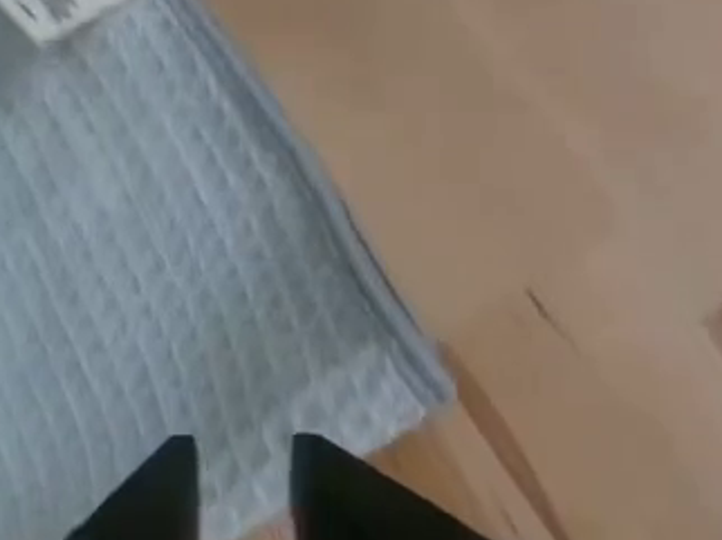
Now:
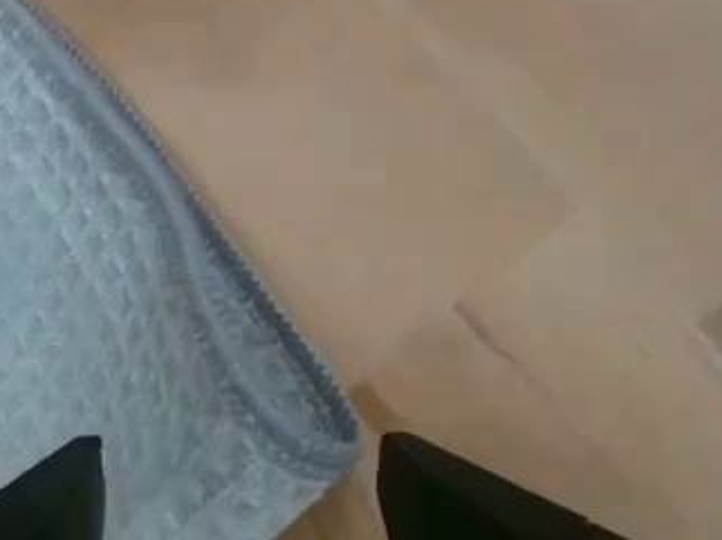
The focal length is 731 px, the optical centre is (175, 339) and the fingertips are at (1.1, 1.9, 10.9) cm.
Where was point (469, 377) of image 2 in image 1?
[533, 346]
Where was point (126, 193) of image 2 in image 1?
[273, 167]
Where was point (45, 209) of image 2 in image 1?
[187, 170]
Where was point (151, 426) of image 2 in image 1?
[279, 352]
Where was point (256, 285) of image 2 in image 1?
[365, 256]
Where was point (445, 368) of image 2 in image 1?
[514, 338]
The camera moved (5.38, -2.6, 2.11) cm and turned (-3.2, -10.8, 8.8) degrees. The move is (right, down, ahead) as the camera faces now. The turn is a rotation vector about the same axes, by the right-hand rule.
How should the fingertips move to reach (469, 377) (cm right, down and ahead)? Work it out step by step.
In image 1: (533, 346)
Lens distortion: small
Corrected for the turn = (533, 346) rotated by (3.2, 10.8, -8.8) degrees = (718, 230)
Parallax in x = 718 - 469 = 249 px
Pixels from centre = 718 - 175 = 543 px
Depth = (focal length * move right - pixels from centre * move ahead) / parallax = (731 * 5.38 - 543 * 2.11) / 249 = (3932.78 - 1145.73) / 249 = 2787.05 / 249 = 11.2 cm
Right of the camera = (x - centre x) * depth / focal length = (469 - 175) * 11.2 / 731 = 4.5 cm
Down from the camera = (y - centre y) * depth / focal length = (377 - 339) * 11.2 / 731 = 0.6 cm
From the fingertips = (right, down, depth) - fingertips = (4.5, 0.6, 11.2) - (1.1, 1.9, 10.9) = (3.4, -1.3, 0.3) cm
Between the fingers? maybe
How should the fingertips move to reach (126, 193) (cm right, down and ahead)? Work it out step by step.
In image 1: (273, 167)
Lens distortion: small
Corrected for the turn = (273, 167) rotated by (3.2, 10.8, -8.8) degrees = (388, 90)
Parallax in x = 388 - 126 = 262 px
Pixels from centre = 388 - 175 = 213 px
Depth = (focal length * move right - pixels from centre * move ahead) / parallax = (731 * 5.38 - 213 * 2.11) / 262 = (3932.78 - 449.43) / 262 = 3483.35 / 262 = 13.3 cm
Right of the camera = (x - centre x) * depth / focal length = (126 - 175) * 13.3 / 731 = -0.9 cm
Down from the camera = (y - centre y) * depth / focal length = (193 - 339) * 13.3 / 731 = -2.7 cm
From the fingertips = (right, down, depth) - fingertips = (-0.9, -2.7, 13.3) - (1.1, 1.9, 10.9) = (-2.0, -4.6, 2.4) cm
Between the fingers? no
